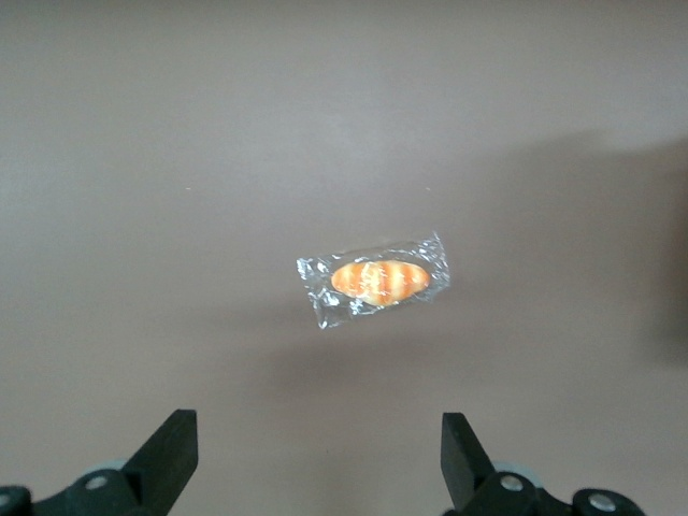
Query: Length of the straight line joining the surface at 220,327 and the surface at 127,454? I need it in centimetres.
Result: 24.1
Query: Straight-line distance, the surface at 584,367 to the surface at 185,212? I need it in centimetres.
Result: 62.6
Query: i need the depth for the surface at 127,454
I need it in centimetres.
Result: 61.8
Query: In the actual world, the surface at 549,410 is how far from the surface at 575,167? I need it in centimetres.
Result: 36.0
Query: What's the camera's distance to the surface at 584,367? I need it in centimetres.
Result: 61.8
